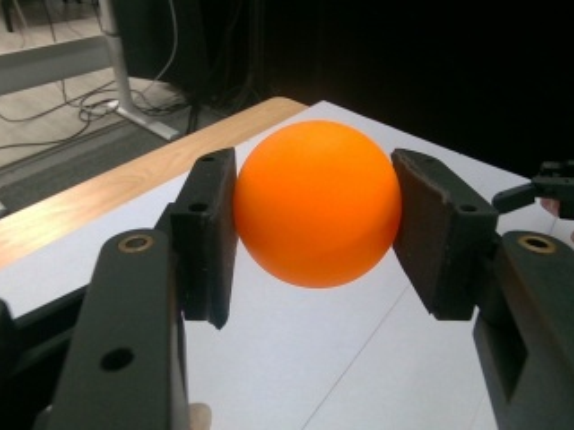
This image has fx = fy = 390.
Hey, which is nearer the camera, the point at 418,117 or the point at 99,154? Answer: The point at 418,117.
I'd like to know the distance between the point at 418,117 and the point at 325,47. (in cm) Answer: About 46 centimeters.
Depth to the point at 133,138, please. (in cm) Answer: About 188 centimeters.
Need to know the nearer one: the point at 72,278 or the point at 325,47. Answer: The point at 72,278.
